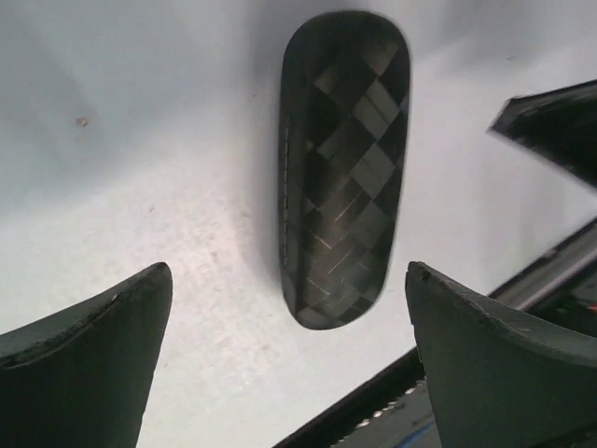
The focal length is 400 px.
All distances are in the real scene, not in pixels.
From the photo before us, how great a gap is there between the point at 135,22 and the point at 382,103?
0.106 meters

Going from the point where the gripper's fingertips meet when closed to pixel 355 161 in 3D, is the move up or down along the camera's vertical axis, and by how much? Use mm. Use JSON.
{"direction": "up", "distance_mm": 46}

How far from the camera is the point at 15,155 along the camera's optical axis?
0.505 ft

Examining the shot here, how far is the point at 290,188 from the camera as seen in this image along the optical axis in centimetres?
18.7

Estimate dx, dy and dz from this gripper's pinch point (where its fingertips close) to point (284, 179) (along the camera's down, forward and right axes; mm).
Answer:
(-39, 41, -3)

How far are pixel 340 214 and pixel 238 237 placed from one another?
59 mm

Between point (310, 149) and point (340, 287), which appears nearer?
point (310, 149)

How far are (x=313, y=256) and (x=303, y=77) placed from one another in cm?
8.0

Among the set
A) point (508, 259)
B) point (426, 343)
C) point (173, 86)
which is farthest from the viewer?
point (508, 259)

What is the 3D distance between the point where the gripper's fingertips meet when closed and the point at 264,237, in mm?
72

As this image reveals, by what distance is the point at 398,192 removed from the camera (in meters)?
0.201

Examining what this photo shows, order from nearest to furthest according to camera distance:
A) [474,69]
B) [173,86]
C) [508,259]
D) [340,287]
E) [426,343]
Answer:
[426,343] → [173,86] → [340,287] → [474,69] → [508,259]

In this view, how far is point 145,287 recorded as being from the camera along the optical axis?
0.396 feet

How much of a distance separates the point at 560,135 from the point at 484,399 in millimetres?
137

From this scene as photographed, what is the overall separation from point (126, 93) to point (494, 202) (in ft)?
0.841

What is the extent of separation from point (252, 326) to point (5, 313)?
12.3 cm

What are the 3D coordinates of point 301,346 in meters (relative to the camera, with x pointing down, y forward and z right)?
(0.080, 0.263, 0.002)

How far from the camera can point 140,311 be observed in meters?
0.117

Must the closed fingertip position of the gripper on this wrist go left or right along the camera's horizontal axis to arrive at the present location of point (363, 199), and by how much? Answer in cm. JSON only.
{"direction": "right", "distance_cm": 3.4}

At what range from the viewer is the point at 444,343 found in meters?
0.113

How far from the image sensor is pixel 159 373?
221mm

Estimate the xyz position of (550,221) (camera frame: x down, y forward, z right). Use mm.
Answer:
(-2, 340, 213)

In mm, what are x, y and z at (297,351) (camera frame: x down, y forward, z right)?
(84, 263, -1)

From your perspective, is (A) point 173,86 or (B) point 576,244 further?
(B) point 576,244

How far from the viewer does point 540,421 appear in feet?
0.230

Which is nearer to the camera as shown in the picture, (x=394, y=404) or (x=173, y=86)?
(x=173, y=86)

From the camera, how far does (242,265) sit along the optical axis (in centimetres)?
21.9
